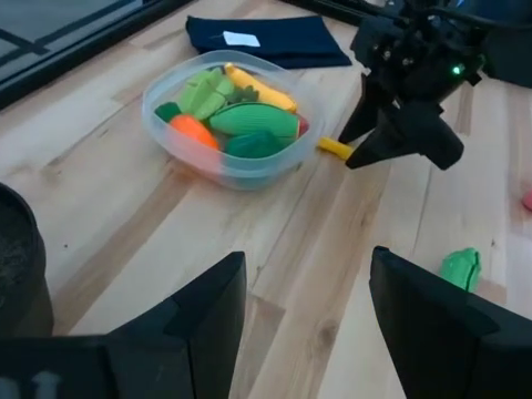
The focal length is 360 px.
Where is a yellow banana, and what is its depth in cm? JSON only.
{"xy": [273, 98], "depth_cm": 40.1}
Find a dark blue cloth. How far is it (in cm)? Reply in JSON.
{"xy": [297, 43], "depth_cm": 55.5}
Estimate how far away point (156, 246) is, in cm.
30.6
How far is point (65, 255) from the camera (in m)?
0.288
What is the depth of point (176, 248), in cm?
30.7
